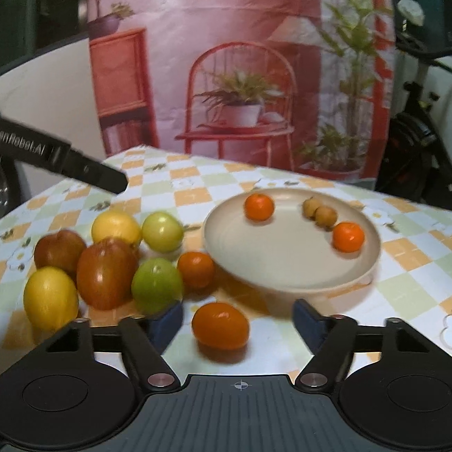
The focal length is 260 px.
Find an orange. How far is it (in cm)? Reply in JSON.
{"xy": [219, 327], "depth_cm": 17.3}
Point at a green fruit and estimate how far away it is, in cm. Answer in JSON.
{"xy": [156, 286], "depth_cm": 19.3}
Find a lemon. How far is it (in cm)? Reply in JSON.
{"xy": [50, 291], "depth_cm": 17.3}
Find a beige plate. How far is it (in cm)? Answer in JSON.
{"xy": [283, 253], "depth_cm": 27.4}
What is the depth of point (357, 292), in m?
0.228
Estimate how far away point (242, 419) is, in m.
0.045
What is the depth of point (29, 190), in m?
1.060
